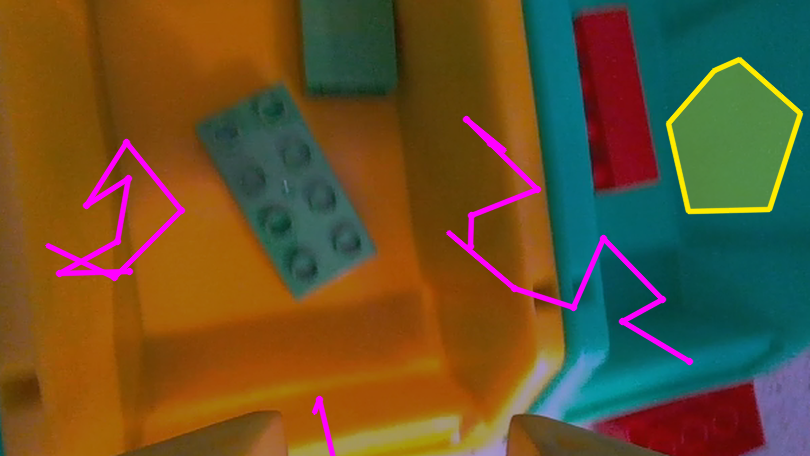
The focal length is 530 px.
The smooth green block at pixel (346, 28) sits 5.3 inches from the gripper's fingertips.
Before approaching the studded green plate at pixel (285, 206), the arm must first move 1.4 inches left and 0.4 inches up.
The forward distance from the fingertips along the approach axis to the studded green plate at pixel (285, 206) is 3.4 inches.
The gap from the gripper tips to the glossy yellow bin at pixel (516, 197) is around 2.5 inches.
